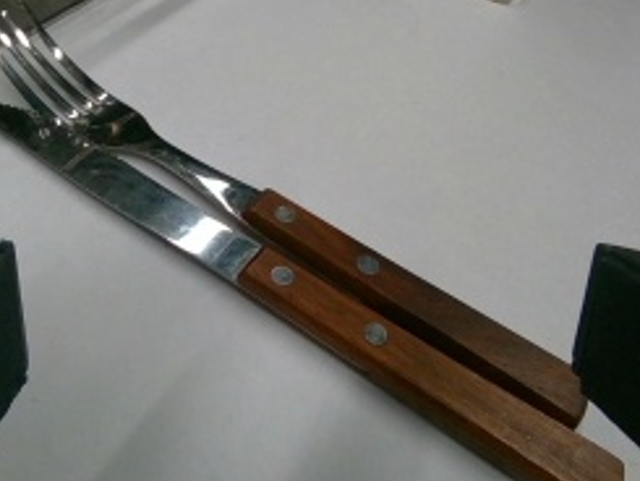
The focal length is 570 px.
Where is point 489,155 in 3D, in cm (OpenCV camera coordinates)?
(6.0, -3.1, 21.3)

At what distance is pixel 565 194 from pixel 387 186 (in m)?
0.07

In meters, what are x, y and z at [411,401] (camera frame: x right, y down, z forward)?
(0.021, 0.038, 0.140)

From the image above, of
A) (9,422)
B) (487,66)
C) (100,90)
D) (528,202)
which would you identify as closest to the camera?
(9,422)

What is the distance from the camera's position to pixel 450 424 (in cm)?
13.8

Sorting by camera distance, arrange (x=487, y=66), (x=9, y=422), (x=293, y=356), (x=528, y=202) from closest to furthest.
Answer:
(x=9, y=422)
(x=293, y=356)
(x=528, y=202)
(x=487, y=66)

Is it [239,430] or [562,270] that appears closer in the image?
[239,430]

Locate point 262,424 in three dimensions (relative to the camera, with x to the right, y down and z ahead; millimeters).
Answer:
(-14, 43, 133)

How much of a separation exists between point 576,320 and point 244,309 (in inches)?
3.84

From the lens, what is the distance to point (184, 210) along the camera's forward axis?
0.522 ft

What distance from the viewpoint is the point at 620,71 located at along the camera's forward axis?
0.27 meters

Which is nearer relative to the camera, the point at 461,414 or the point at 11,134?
the point at 461,414

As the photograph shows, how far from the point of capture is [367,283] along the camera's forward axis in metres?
0.15

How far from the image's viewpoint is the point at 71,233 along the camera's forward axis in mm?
150

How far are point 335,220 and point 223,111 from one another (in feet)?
0.19

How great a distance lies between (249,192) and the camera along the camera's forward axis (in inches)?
6.66

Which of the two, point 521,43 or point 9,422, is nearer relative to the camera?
point 9,422

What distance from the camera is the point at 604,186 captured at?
0.716 ft

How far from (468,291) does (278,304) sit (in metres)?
0.06

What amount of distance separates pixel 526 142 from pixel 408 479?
14.0 centimetres

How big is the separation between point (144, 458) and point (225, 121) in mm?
113

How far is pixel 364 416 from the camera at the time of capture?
0.462 ft

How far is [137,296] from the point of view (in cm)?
14.4
